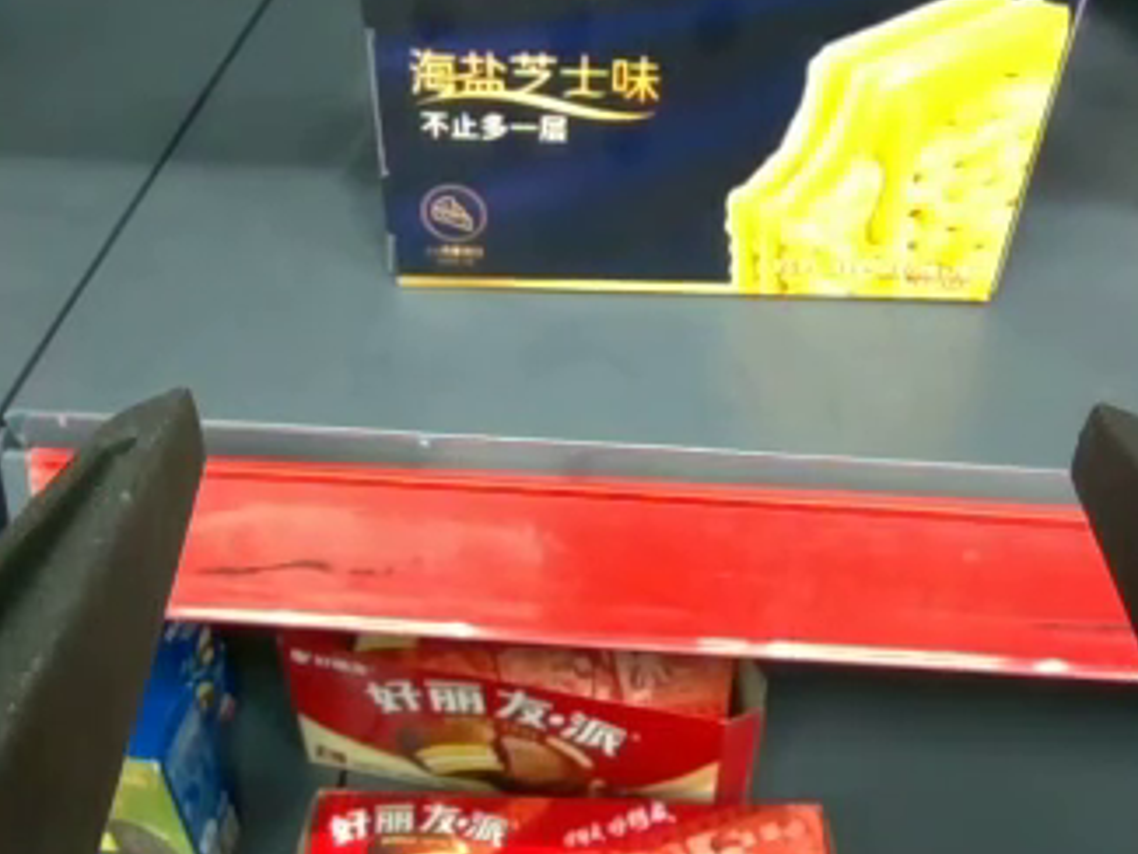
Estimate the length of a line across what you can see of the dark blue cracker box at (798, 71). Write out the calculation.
Actual span: about 16.8 cm
Edges: (372, 71), (1062, 71)
Span in the image = 1062 - 372 = 690 px
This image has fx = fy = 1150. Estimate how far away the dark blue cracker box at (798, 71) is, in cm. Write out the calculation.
Distance from the camera = focal length * actual span / span in the image = 1150 * 16.8 / 690 = 28.0 cm
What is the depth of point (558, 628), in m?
0.28
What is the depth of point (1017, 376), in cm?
29.5
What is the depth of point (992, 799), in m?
0.65
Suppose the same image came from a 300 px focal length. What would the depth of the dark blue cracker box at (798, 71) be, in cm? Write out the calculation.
Distance from the camera = focal length * actual span / span in the image = 300 * 16.8 / 690 = 7.3 cm
